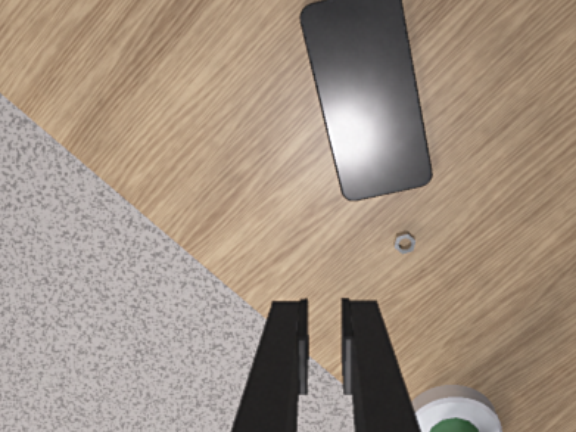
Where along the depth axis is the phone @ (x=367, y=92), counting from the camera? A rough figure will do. About 387 millimeters from the camera.
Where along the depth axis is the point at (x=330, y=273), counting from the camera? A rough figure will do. About 453 millimeters from the camera.
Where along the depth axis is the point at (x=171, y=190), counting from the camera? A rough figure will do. About 439 millimeters from the camera.
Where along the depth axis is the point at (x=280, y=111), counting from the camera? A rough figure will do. About 407 millimeters from the camera.
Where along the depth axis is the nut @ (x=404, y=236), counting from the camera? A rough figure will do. About 425 millimeters from the camera.
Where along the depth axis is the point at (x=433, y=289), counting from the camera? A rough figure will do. About 449 millimeters from the camera.
